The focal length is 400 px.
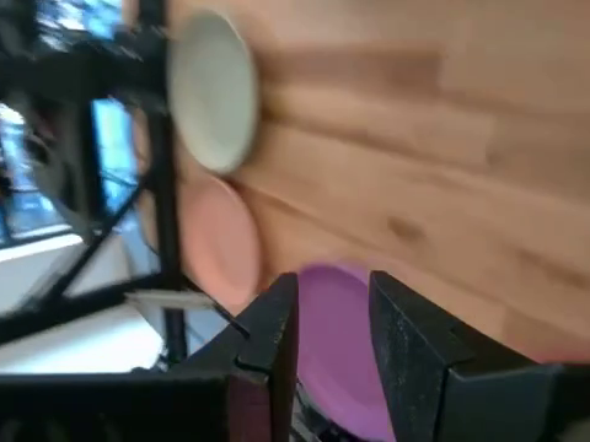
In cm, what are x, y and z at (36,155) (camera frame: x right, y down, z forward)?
(-70.9, -18.0, 108.2)

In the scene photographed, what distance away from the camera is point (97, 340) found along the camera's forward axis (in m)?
2.21

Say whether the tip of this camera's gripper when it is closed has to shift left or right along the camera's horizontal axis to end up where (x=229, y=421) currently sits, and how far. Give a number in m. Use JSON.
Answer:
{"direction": "left", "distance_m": 0.017}

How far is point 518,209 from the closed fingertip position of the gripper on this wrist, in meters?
0.23

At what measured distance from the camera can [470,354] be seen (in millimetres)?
63

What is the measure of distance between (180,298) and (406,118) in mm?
522

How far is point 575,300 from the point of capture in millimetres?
269

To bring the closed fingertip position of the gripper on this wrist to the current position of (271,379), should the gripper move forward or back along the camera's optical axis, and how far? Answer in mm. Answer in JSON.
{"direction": "back", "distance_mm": 52}

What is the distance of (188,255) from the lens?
715 millimetres

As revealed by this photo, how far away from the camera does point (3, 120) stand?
30.9 centimetres

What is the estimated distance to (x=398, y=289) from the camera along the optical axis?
93 mm

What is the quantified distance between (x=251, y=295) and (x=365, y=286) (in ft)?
0.78

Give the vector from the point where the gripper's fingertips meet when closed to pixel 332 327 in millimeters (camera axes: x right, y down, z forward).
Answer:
(33, 104, 351)

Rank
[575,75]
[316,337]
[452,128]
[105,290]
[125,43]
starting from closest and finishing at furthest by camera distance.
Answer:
[575,75]
[452,128]
[316,337]
[125,43]
[105,290]

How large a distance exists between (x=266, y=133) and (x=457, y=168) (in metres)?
0.24

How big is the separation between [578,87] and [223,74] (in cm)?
39.5

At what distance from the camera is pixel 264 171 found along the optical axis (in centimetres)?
49.5

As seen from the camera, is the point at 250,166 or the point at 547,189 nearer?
the point at 547,189

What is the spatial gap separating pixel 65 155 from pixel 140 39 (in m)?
0.52

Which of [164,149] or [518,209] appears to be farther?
[164,149]

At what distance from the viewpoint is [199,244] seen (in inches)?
26.30

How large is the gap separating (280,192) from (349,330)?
180 mm

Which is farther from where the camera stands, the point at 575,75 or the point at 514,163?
the point at 514,163

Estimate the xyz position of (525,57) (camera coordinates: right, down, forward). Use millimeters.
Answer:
(152, -108, 260)

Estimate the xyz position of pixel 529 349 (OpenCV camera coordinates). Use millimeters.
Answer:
(178, 98, 300)

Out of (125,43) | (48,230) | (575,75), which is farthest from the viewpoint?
(48,230)

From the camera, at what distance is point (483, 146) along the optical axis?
0.29m
